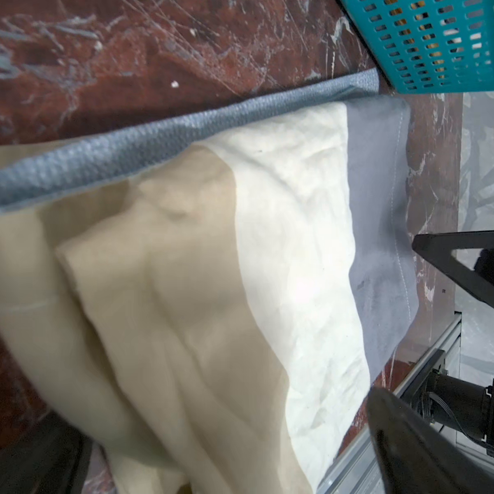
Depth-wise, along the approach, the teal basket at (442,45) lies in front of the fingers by 18 cm.
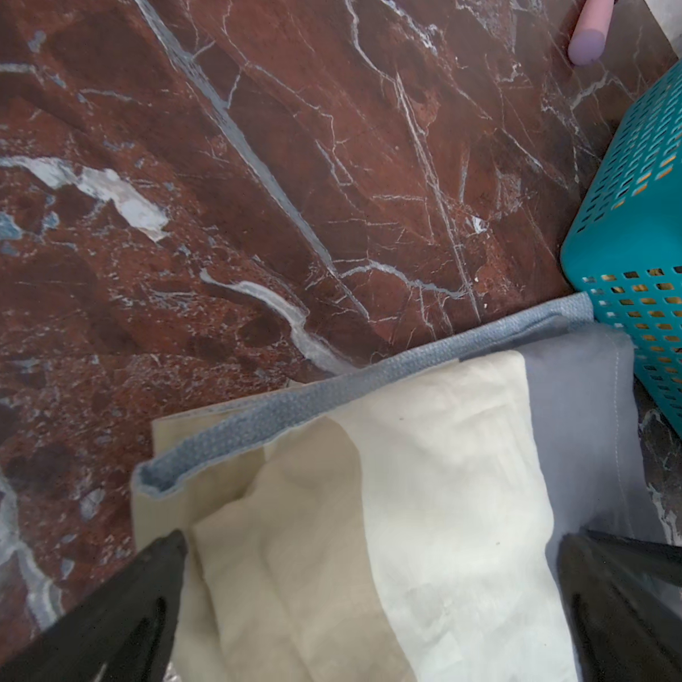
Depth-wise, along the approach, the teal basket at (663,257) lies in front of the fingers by 13 cm.
